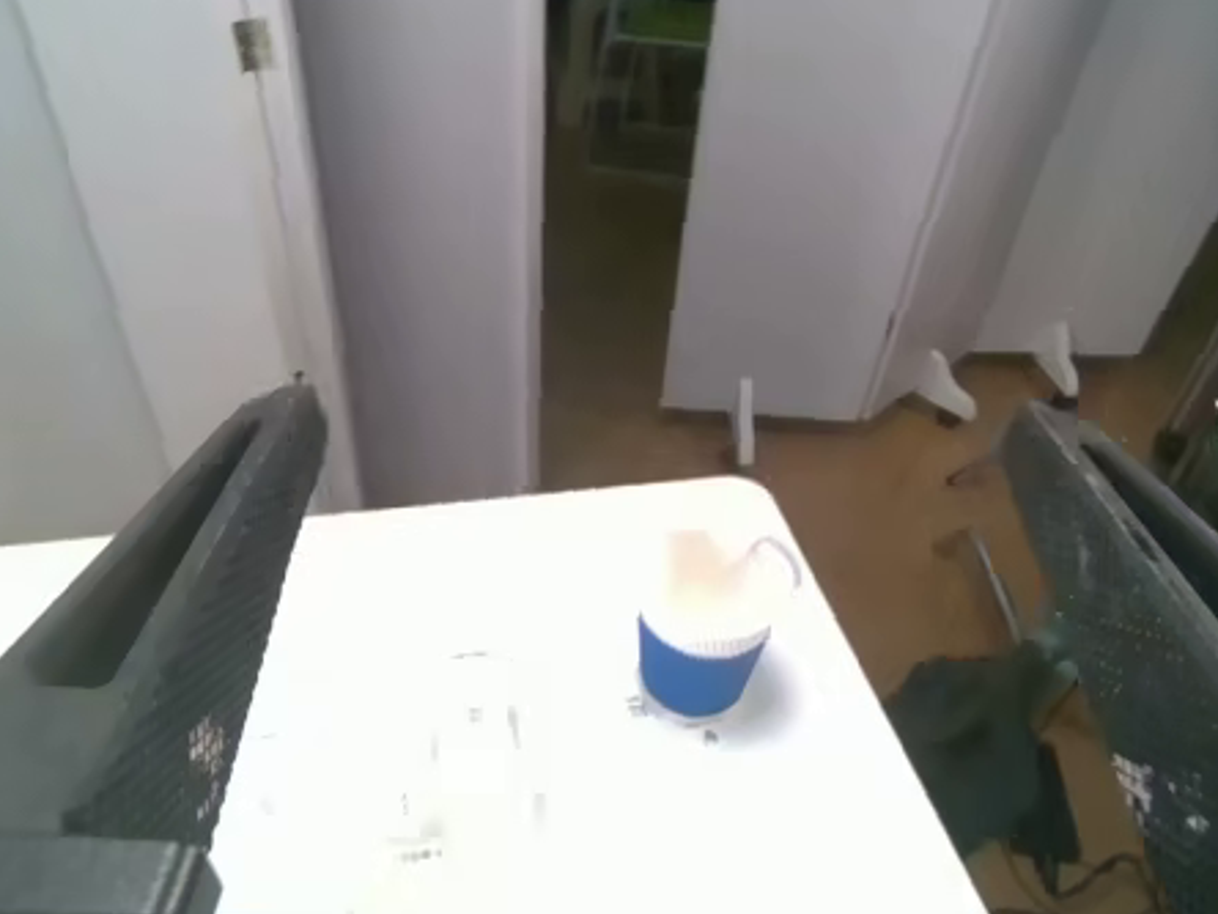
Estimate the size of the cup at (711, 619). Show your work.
True size ≈ 9.1 cm
Edge pixels: (675, 712), (738, 554)
Size in the image = sqrt((738 - 675)^2 + (712 - 554)^2) = 170 px
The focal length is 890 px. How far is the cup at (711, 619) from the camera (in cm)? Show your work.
Depth = focal length * true size / size in the image = 890 * 9.1 / 170 = 47.6 cm
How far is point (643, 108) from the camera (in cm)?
265.0
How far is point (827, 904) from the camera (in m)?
0.41
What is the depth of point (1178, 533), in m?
0.10
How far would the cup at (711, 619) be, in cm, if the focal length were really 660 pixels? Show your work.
Depth = focal length * true size / size in the image = 660 * 9.1 / 170 = 35.3 cm
